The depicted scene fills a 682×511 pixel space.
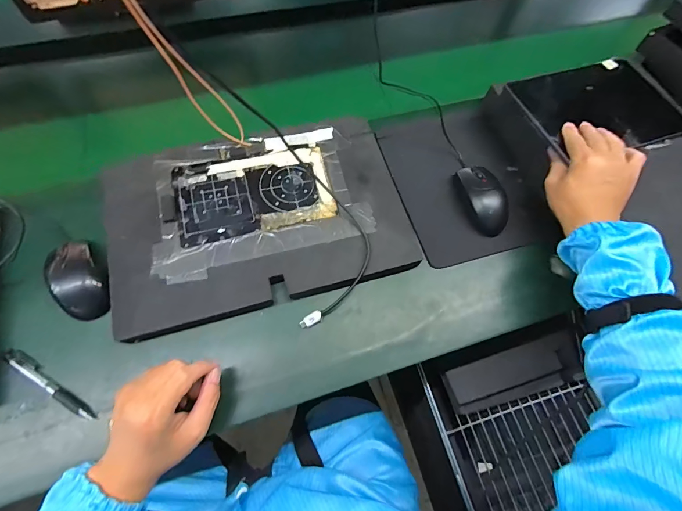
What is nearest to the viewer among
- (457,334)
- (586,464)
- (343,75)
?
(586,464)

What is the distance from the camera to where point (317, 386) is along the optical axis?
414 mm

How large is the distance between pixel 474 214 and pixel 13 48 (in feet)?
2.763

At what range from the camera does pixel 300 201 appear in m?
0.478

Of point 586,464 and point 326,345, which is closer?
point 586,464

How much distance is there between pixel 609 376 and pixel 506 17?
47.73 inches

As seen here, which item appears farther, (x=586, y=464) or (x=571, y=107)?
(x=571, y=107)

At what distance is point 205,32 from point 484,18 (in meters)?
0.927

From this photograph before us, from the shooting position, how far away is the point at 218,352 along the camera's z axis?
16.75 inches

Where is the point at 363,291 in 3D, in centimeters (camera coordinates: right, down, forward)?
(3.0, 4.8, 46.2)

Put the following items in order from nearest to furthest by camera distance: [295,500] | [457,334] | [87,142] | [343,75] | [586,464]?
[586,464]
[295,500]
[457,334]
[87,142]
[343,75]

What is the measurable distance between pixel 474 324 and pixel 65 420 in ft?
1.635

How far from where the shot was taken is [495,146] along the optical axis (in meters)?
0.574

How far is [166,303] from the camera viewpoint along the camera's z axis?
1.358 feet

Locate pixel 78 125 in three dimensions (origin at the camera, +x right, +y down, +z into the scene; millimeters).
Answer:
(-412, -204, 540)

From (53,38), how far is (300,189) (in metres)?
0.598

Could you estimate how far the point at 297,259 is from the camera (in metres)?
0.446

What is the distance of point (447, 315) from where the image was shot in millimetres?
457

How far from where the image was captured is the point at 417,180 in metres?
0.542

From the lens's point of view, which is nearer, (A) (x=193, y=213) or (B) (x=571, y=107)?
(A) (x=193, y=213)

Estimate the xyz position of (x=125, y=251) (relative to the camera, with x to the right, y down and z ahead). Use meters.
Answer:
(-0.267, -0.005, 0.427)

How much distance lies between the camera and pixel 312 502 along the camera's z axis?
1.258 feet

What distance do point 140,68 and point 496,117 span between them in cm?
64.7
